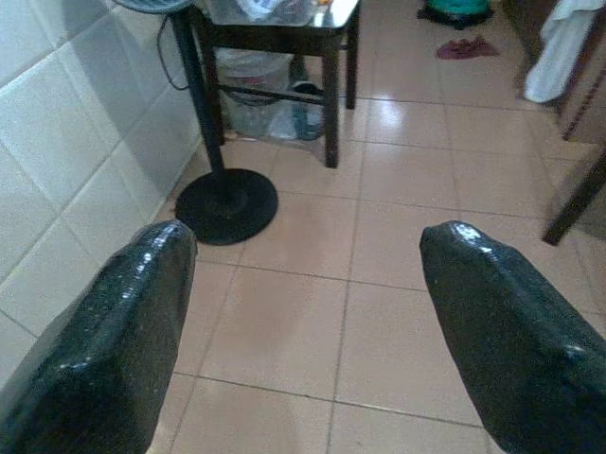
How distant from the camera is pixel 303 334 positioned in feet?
2.697

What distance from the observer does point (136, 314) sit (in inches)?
2.49

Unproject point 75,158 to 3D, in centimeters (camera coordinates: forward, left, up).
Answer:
(73.4, 44.1, 12.2)

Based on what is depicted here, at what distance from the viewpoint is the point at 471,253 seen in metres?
0.078

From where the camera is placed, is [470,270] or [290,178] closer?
[470,270]

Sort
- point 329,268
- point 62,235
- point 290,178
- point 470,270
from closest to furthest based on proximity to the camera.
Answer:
point 470,270 → point 62,235 → point 329,268 → point 290,178

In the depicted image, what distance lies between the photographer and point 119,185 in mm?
867

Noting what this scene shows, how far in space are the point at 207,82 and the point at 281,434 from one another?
88.8cm

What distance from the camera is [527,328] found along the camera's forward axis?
0.062 meters

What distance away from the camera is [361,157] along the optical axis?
1.176m

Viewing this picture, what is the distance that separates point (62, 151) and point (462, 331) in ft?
2.619

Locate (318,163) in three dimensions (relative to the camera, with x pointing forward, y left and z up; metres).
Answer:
(1.169, -0.045, 0.179)

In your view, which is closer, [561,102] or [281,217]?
[281,217]

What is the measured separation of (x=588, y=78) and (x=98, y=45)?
4.198 ft

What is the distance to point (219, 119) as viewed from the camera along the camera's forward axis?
1163 mm

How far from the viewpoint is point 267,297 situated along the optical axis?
2.874ft

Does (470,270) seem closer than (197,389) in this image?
Yes

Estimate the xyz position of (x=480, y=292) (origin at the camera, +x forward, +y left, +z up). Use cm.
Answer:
(7.4, -3.4, -1.4)

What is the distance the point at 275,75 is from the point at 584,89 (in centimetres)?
90.1

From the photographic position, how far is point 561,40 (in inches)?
45.87

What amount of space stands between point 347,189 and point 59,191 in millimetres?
690

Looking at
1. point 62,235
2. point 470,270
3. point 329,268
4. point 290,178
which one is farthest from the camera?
point 290,178

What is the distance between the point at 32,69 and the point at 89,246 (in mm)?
346
